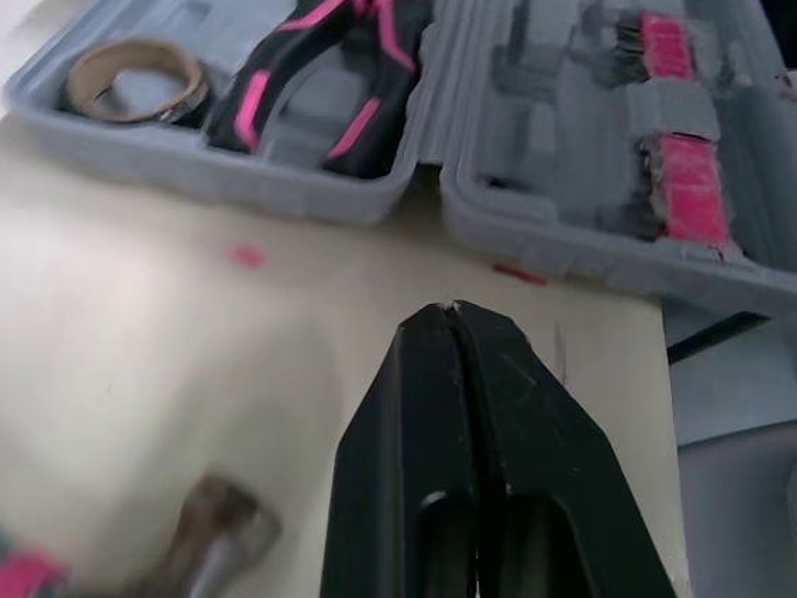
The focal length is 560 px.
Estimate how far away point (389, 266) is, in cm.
15.6
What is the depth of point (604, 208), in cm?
17.3
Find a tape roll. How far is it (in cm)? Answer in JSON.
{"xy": [96, 69], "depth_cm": 17.3}
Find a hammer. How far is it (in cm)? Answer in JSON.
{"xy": [224, 529], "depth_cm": 11.3}
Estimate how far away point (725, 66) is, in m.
0.214
